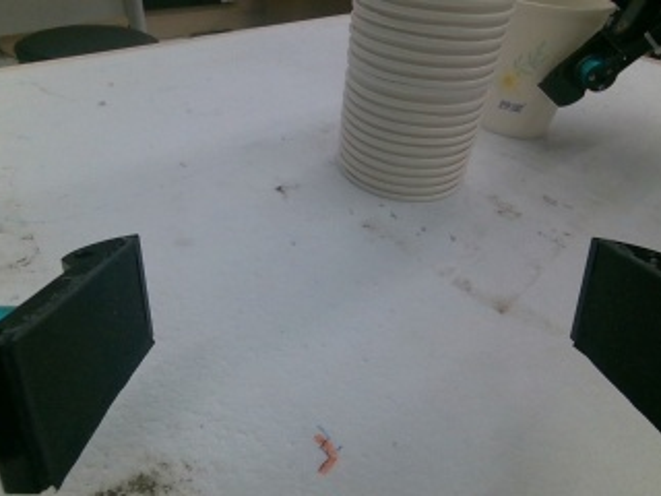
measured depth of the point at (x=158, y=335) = 6.0 inches
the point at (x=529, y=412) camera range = 5.7 inches
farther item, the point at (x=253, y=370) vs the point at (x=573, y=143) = the point at (x=573, y=143)
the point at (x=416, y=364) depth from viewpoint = 6.1 inches
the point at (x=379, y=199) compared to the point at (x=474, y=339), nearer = the point at (x=474, y=339)
